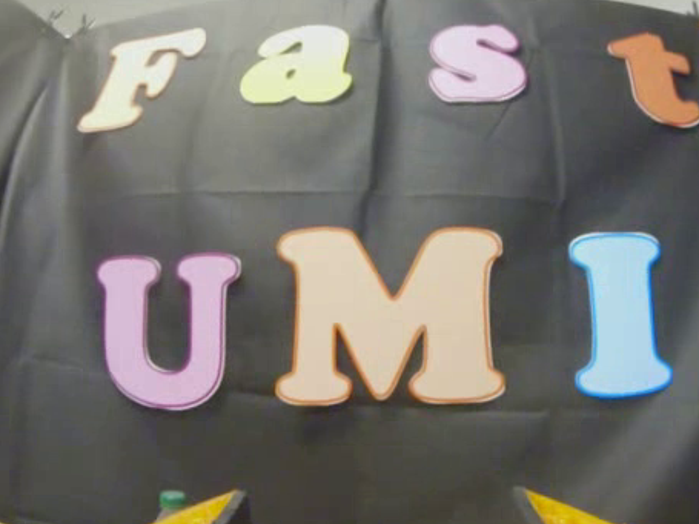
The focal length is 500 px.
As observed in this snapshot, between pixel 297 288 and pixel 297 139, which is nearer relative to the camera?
pixel 297 288

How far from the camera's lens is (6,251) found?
911 millimetres

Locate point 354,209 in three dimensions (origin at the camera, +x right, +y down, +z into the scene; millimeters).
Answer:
(7, -101, 843)

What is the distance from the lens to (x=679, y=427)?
65.0cm

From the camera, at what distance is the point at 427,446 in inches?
28.16

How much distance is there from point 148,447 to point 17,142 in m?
0.865

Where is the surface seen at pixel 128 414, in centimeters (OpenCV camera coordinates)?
(-39.7, 29.6, 79.1)

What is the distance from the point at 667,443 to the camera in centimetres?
64.7

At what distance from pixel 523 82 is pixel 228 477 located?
38.73 inches

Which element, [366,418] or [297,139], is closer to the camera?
[366,418]

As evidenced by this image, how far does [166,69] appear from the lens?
1.019 metres

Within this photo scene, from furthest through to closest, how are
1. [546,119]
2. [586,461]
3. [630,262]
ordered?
[546,119]
[630,262]
[586,461]

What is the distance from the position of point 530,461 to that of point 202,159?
0.842 metres

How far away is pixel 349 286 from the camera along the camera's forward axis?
798mm

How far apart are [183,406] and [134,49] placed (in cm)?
95.4

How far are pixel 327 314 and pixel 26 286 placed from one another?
64.8 cm

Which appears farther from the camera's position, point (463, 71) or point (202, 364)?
point (463, 71)

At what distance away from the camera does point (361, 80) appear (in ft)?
3.034

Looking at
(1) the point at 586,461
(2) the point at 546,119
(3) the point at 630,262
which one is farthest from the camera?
(2) the point at 546,119

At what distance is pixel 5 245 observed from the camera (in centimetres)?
91.4

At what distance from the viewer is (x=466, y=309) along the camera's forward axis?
2.502 feet

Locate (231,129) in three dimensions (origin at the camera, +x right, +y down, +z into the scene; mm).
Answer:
(-232, -296, 933)

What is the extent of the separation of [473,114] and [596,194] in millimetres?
279
